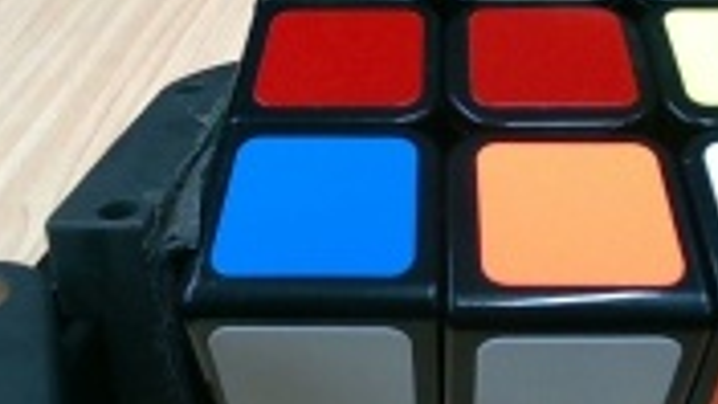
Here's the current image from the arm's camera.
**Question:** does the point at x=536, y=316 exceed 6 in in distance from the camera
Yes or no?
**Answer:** no

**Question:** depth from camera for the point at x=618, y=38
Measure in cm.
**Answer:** That's 8.3 cm.

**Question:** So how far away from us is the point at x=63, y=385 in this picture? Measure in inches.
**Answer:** It's roughly 2.6 in from the lens.

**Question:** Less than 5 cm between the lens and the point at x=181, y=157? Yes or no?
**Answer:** no

